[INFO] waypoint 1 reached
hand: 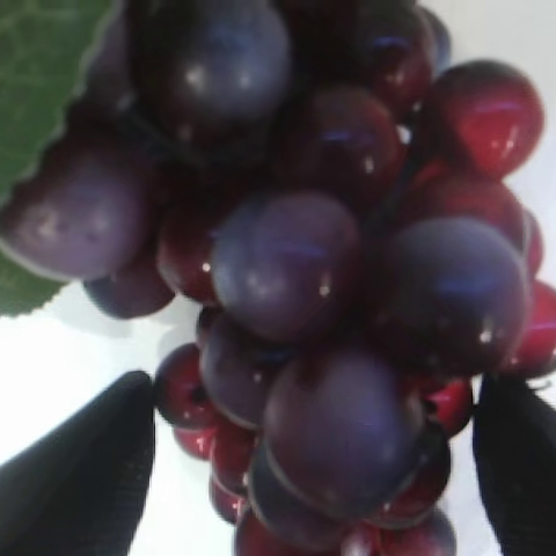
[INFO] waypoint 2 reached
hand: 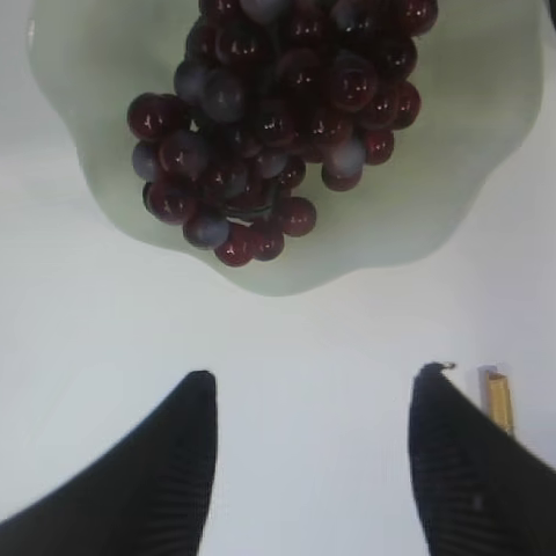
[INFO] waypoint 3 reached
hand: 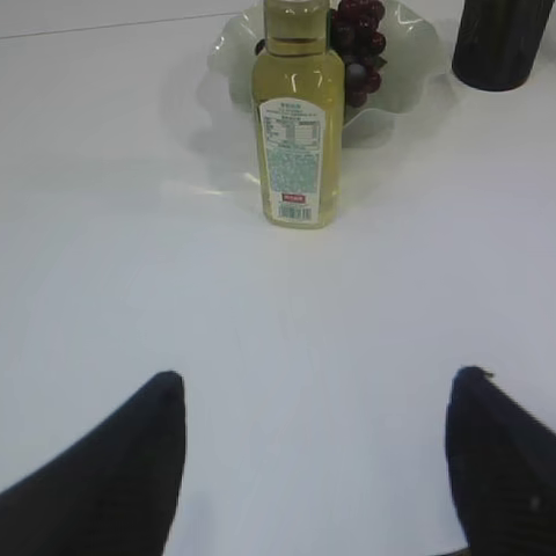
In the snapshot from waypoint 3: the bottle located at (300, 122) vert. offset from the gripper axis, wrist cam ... 2.2 cm up
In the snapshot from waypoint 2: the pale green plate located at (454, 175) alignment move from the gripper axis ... 6.7 cm to the right and 1.3 cm up
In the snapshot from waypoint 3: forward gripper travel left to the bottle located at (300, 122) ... 28.5 cm
